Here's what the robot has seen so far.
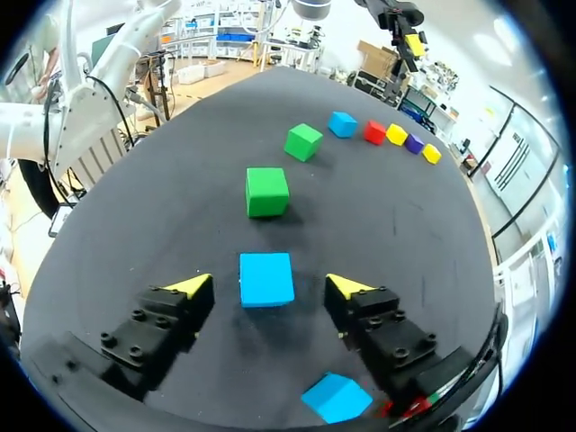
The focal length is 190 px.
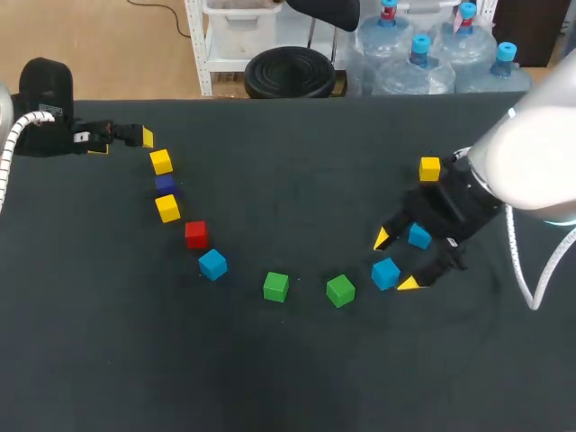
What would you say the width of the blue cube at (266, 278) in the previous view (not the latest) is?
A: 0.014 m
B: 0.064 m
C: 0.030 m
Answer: C
